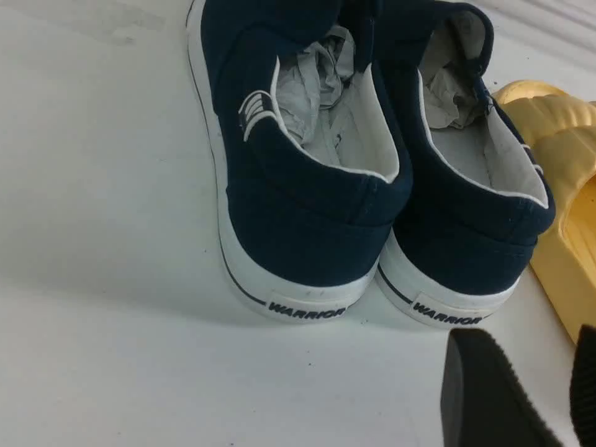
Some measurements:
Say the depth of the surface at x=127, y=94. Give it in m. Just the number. 0.287
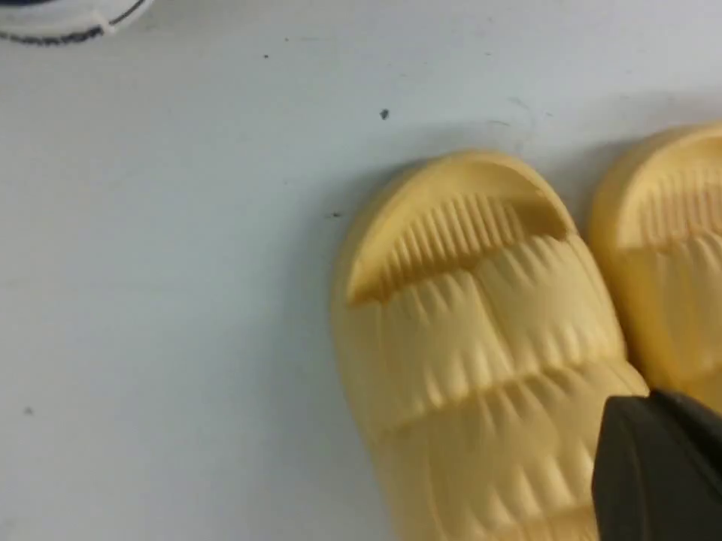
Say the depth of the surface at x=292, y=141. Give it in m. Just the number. 0.282
